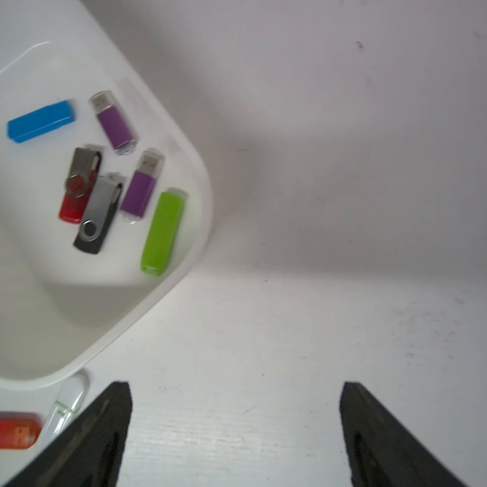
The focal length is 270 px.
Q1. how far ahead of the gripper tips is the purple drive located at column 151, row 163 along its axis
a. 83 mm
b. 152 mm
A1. b

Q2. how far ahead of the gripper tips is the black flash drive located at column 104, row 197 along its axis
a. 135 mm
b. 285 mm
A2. a

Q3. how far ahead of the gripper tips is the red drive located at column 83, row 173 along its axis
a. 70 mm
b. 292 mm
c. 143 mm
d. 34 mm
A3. c

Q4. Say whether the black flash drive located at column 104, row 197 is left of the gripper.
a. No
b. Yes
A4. b

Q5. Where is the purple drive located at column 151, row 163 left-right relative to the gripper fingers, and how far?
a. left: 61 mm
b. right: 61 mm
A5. a

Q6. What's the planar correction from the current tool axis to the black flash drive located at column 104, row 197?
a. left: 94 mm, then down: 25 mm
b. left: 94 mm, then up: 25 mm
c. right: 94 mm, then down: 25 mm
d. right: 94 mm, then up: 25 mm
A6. b

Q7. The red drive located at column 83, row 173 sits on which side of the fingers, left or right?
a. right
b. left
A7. b

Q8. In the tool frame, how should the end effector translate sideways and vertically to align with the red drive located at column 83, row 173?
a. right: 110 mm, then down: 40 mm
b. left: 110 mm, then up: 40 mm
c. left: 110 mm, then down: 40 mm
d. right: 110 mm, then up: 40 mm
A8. b

